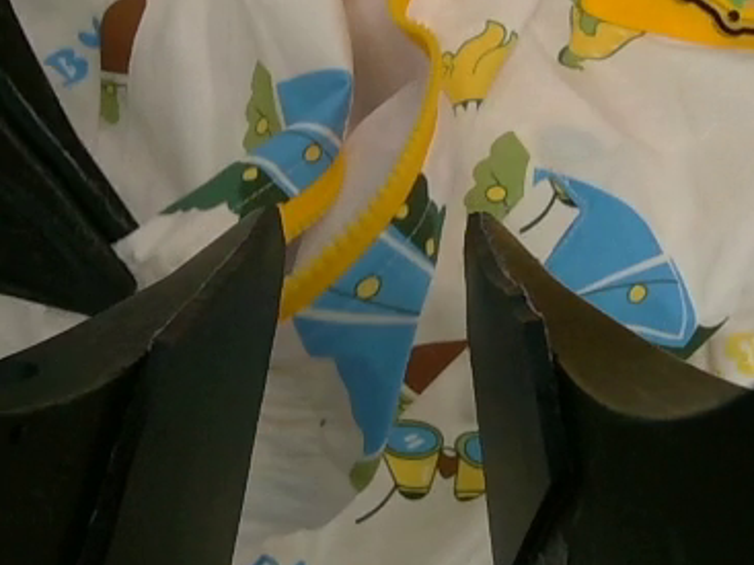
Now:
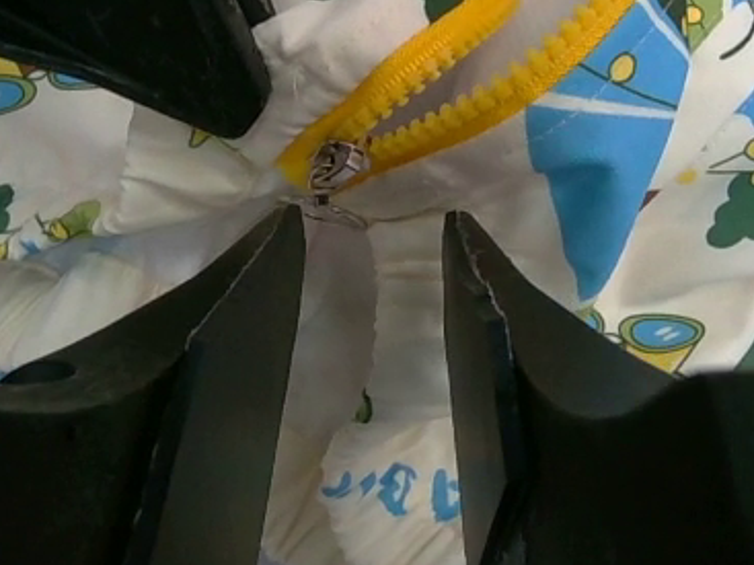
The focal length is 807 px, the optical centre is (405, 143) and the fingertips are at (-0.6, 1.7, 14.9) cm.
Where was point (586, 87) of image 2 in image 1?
[336, 304]
